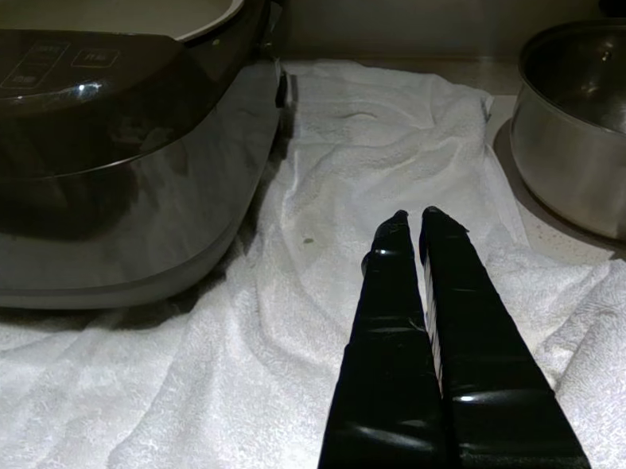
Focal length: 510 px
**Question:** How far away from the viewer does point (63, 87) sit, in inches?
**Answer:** 10.8 inches

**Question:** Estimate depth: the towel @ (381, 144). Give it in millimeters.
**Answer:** 532 millimeters

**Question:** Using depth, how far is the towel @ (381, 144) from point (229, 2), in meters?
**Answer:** 0.192 meters

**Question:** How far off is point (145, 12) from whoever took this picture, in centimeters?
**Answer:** 53.5 centimeters

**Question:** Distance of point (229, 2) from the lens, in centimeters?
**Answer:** 45.9 centimeters

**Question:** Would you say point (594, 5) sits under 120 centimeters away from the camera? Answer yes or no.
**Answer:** yes

